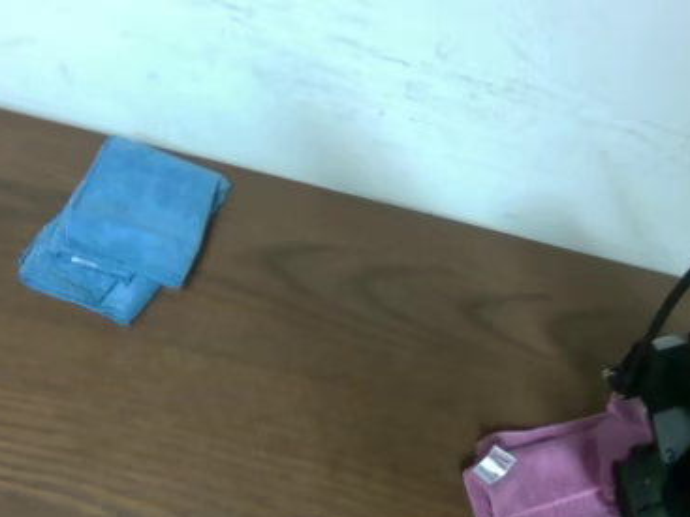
longest dimension the blue cloth at (115, 247)
(in millimetres)
157
How wide is the blue cloth at (115, 247) from the gripper's point of view? (in millimetres)
110
What is the true 3D distance from the blue cloth at (115, 247) to the small white tag at (495, 463)? (in millimetres)
367
Estimate how far from the lens the small white tag at (495, 463) is. (in millimetres)
520
